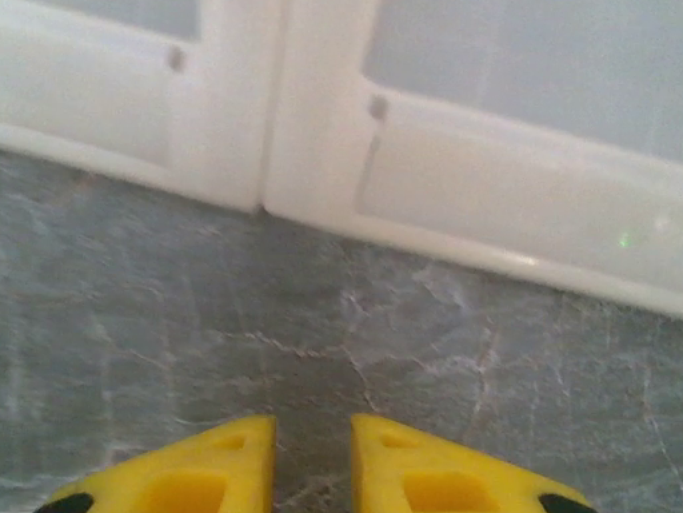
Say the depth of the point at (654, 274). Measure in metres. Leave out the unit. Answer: 0.087
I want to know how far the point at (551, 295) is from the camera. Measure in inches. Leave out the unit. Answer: 4.9
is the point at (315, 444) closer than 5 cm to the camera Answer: no
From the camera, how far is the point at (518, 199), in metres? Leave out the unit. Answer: 0.080
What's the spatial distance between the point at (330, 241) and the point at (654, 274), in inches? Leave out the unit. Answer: 2.5
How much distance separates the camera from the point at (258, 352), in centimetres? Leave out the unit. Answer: 11.9
